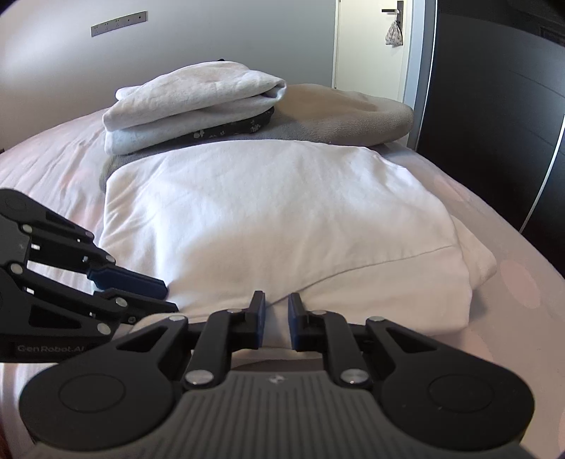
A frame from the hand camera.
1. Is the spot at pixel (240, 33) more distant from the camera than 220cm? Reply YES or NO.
NO
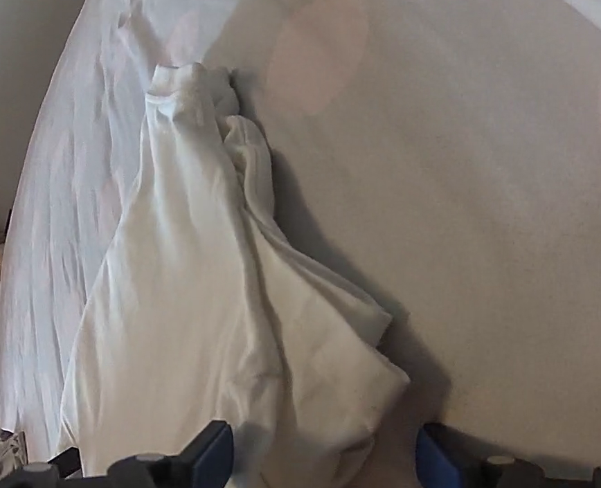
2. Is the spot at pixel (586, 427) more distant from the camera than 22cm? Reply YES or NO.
NO
